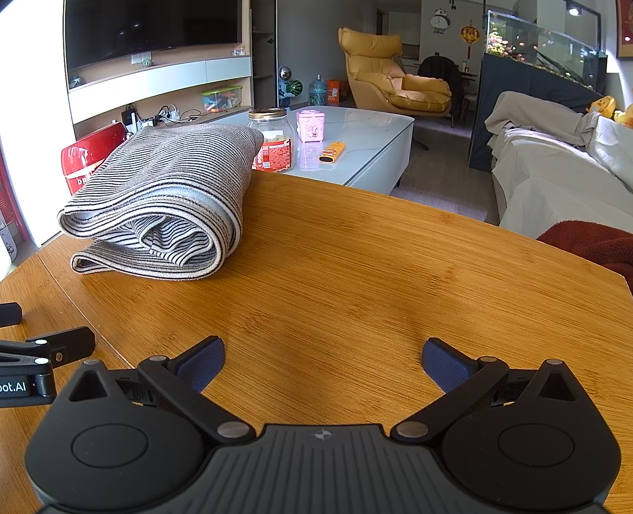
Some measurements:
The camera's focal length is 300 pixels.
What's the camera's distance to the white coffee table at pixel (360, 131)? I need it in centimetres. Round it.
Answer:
~99 centimeters.
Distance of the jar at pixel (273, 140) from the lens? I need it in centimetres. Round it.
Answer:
~62 centimeters.
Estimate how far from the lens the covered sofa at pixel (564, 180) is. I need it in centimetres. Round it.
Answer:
~67 centimeters.
